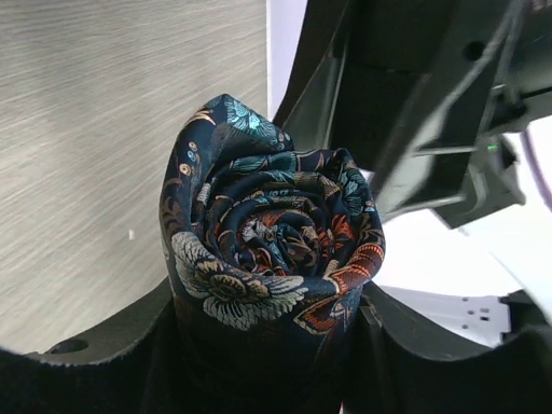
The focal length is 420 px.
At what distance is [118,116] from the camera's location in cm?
32.3

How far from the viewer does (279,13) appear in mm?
616

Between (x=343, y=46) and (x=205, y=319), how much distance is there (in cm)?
14.4

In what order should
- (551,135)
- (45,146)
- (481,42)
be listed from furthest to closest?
1. (551,135)
2. (45,146)
3. (481,42)

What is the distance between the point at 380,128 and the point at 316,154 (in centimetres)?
9.1

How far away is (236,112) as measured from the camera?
0.110m

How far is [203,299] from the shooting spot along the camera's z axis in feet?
0.260

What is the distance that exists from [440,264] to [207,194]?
0.717 meters

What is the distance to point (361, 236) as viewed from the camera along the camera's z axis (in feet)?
0.322

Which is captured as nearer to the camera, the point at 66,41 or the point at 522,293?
the point at 66,41

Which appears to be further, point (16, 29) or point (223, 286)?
point (16, 29)

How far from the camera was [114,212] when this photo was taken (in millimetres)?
337

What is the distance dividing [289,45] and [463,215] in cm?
45.6

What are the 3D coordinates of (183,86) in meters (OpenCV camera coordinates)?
(-0.089, -0.116, 0.408)

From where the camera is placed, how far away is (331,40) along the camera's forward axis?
0.574 feet

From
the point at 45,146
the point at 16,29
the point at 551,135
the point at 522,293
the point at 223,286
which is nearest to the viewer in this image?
the point at 223,286

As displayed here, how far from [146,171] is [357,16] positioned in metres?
0.241

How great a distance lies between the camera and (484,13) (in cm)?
15.5

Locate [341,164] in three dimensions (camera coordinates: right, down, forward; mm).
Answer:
(18, -11, 114)

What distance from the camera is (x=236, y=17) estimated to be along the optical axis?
0.498 meters

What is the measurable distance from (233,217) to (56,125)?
0.214 m

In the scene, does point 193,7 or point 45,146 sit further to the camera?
point 193,7

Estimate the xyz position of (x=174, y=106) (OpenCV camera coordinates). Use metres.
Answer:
(-0.095, -0.094, 0.397)
